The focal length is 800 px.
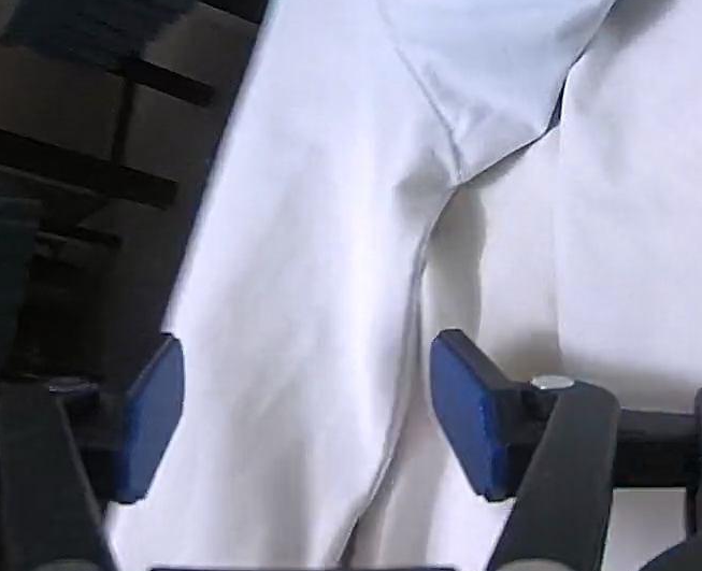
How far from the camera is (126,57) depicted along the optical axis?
1255 millimetres

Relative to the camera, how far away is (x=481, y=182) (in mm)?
206

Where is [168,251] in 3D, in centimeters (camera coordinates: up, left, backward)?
(6.3, 35.2, -152.3)

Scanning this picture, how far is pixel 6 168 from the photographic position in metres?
1.36

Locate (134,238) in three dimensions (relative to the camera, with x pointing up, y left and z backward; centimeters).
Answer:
(9.6, 46.2, -167.6)

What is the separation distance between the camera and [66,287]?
182.2cm

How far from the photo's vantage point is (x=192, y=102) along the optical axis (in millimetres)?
1531

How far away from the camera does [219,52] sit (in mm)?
1460

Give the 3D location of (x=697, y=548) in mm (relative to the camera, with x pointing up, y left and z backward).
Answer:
(-24, -30, -62)

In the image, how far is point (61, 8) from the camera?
1107 mm

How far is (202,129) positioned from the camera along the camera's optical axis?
1486 mm

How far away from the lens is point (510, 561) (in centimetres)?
6.5
